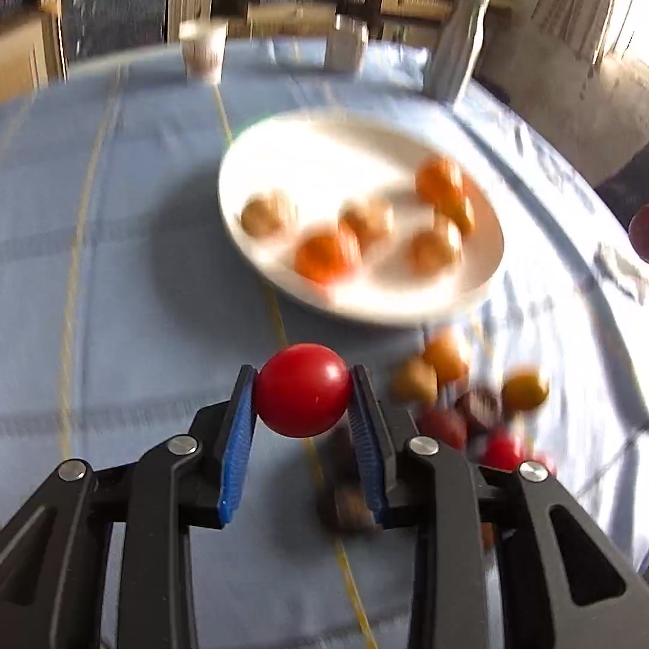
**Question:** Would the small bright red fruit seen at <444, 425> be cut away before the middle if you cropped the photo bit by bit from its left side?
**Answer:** no

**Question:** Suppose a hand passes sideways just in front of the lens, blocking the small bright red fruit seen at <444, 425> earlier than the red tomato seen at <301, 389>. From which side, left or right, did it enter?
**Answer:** right

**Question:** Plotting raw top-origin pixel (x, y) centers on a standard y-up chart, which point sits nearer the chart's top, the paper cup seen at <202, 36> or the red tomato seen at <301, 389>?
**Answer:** the red tomato

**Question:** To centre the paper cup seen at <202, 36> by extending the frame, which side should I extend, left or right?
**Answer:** left

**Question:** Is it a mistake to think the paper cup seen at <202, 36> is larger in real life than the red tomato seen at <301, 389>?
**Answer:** no

